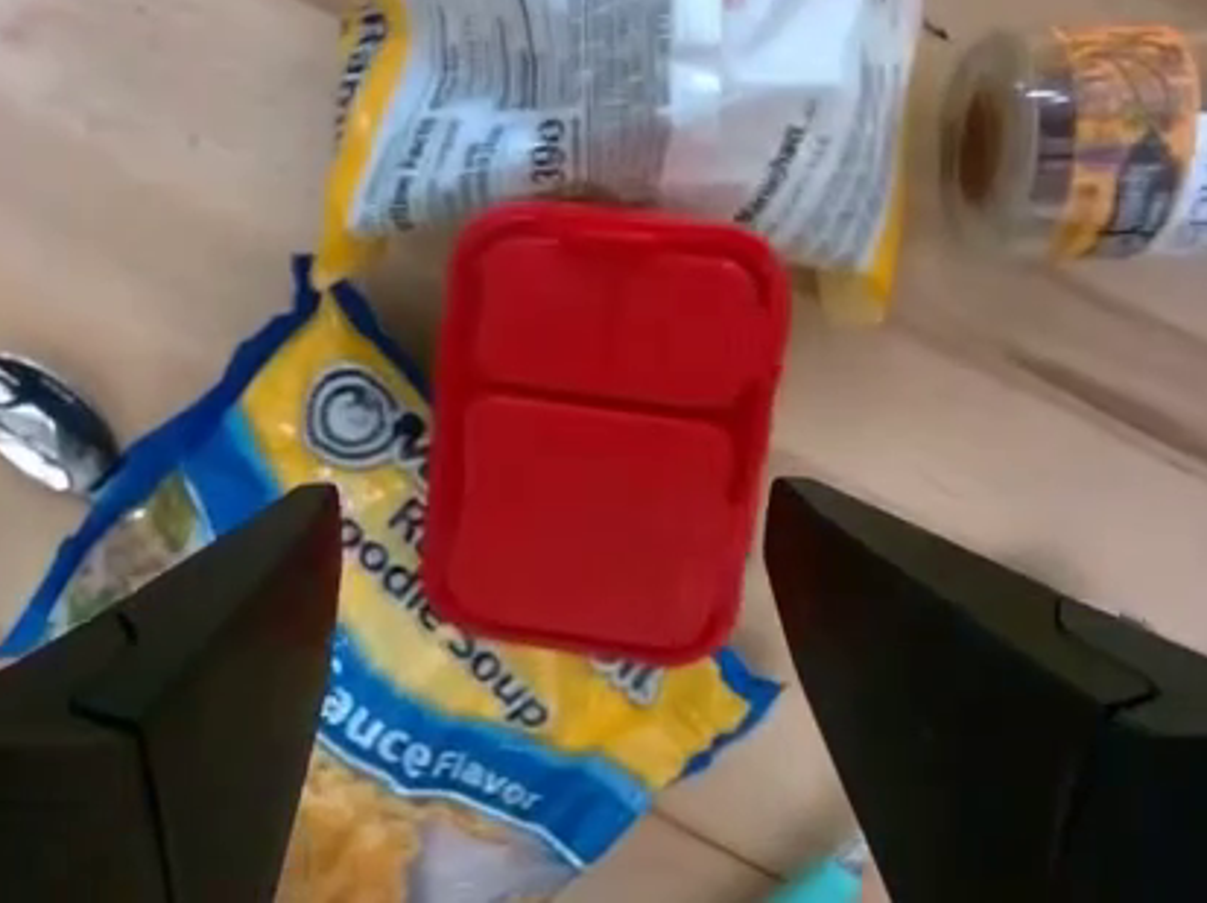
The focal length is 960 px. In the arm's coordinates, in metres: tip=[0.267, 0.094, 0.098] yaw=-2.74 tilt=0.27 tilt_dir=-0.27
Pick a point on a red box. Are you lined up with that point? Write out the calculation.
Red box: pixel (609, 425)
Going straight down, the gripper lands at: (598, 468)
Gap right in the image ≈ 0.001 m
Gap up in the image ≈ 0.006 m
Image right, in the arm's axes = (cos(yaw), sin(yaw)) = (cos(-2.74), sin(-2.74)) = (-0.920, -0.391)
Image up, in the arm's axes = (-sin(yaw), cos(yaw)) = (0.391, -0.920)
Move = gap right * image right + gap up * image up = 0.001 * (-0.920, -0.391) + 0.006 * (0.391, -0.920) = (0.001, -0.006) m
New position = tip + move = (0.267, 0.094) + (0.001, -0.006) = (0.268, 0.088) m
Distance to move = sqrt(0.001^2 + (-0.006)^2) = 0.006 m
Lined up (within 0.02 m)? 0.006 < 0.02, so yes
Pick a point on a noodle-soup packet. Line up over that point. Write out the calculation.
Noodle-soup packet: pixel (401, 656)
Going straight down, the gripper lands at: (598, 468)
Gap right in the image ≈ -0.042 m
Gap up in the image ≈ -0.053 m
Image right, in the arm's axes = (cos(yaw), sin(yaw)) = (cos(-2.74), sin(-2.74)) = (-0.920, -0.391)
Image up, in the arm's axes = (-sin(yaw), cos(yaw)) = (0.391, -0.920)
Move = gap right * image right + gap up * image up = -0.042 * (-0.920, -0.391) + (-0.053) * (0.391, -0.920) = (0.018, 0.065) m
New position = tip + move = (0.267, 0.094) + (0.018, 0.065) = (0.285, 0.159) m
Distance to move = sqrt(0.018^2 + 0.065^2) = 0.067 m
Already lined up (within 0.02 m)? 0.067 >= 0.02, so no
